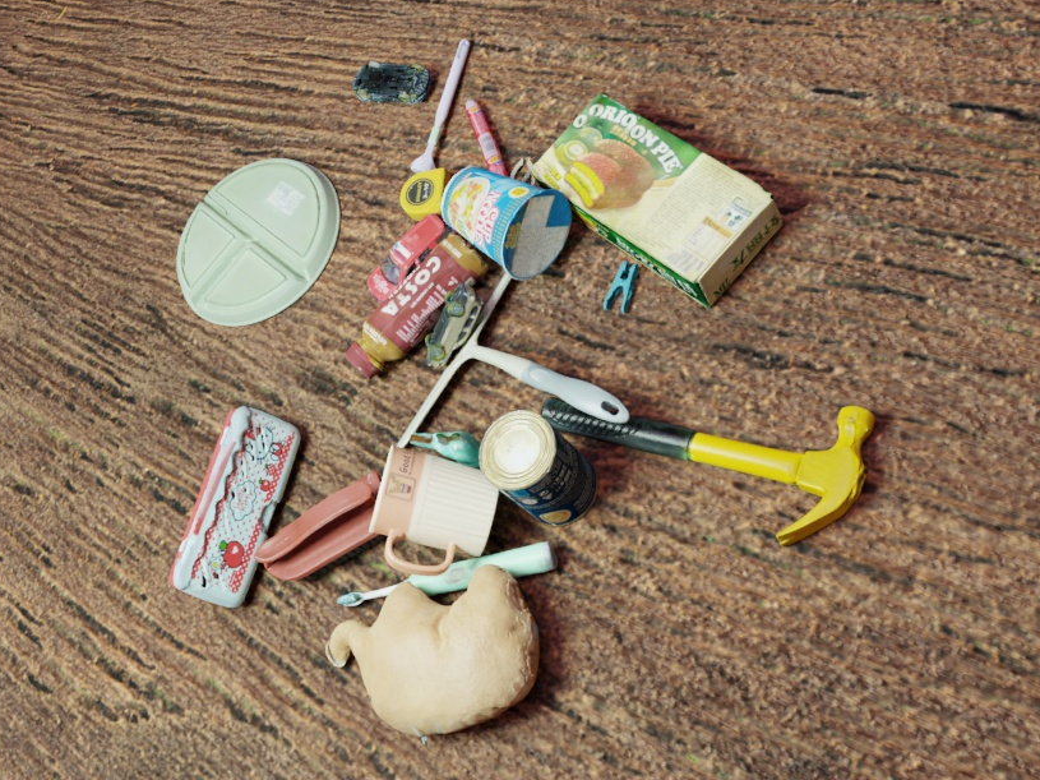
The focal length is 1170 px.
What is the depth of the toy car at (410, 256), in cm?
128.1
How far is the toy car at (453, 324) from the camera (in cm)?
120.4
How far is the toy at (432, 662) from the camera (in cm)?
105.8
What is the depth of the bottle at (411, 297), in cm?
124.0
